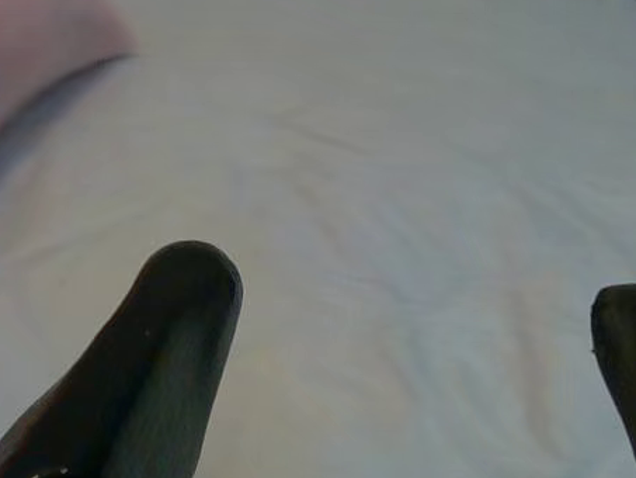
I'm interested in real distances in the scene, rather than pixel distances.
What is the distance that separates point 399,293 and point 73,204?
19.6cm

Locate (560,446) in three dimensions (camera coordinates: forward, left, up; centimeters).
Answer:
(26.3, -11.6, -9.9)

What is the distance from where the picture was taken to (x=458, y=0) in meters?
0.801

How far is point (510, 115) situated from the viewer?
0.528m

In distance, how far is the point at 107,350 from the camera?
71mm

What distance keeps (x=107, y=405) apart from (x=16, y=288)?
264 millimetres

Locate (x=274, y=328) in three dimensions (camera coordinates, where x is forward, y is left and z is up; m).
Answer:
(0.297, 0.022, -0.046)

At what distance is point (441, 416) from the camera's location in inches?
10.62

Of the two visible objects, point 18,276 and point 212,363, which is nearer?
point 212,363

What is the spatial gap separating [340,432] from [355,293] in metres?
0.086

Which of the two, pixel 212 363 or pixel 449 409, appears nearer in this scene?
pixel 212 363

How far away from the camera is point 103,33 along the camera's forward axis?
0.450 meters

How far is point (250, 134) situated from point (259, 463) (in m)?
0.259

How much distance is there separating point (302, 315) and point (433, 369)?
0.074m

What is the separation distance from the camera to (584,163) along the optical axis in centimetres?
47.8

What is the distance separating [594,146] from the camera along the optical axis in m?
0.504

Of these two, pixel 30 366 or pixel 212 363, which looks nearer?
pixel 212 363

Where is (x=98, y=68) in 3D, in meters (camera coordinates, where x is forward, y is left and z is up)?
(0.473, 0.173, 0.135)

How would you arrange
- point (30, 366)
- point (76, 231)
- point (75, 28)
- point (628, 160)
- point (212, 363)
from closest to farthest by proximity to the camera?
point (212, 363)
point (30, 366)
point (76, 231)
point (75, 28)
point (628, 160)

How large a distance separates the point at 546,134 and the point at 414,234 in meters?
0.223

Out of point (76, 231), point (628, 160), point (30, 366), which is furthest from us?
point (628, 160)

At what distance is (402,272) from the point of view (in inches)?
13.44

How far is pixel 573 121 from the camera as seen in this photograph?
54.1 centimetres
